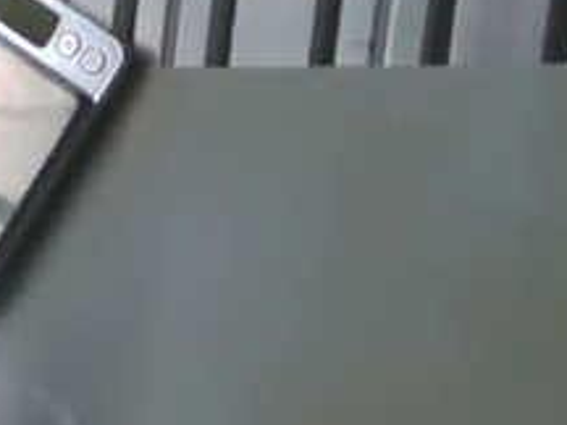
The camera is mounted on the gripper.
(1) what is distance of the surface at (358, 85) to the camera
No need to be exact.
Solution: ~42 cm.
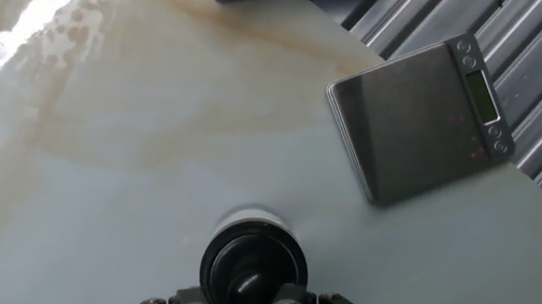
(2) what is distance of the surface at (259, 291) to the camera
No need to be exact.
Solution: ~24 cm.
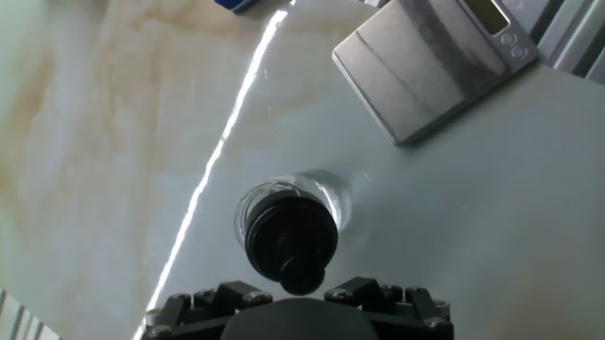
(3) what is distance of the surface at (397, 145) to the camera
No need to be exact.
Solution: ~36 cm.
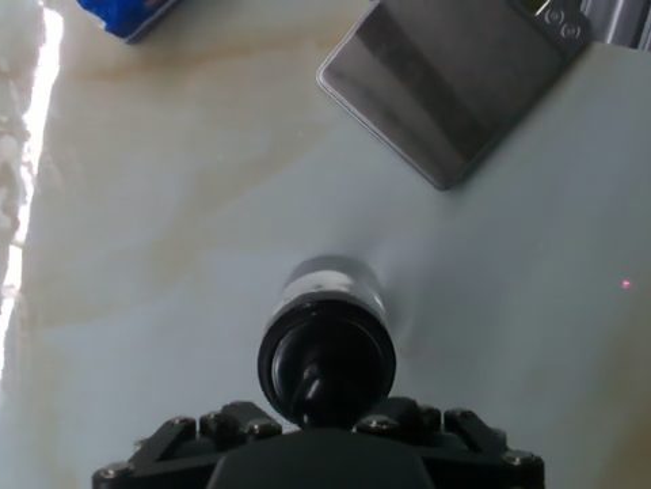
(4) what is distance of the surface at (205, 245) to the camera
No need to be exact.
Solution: ~39 cm.
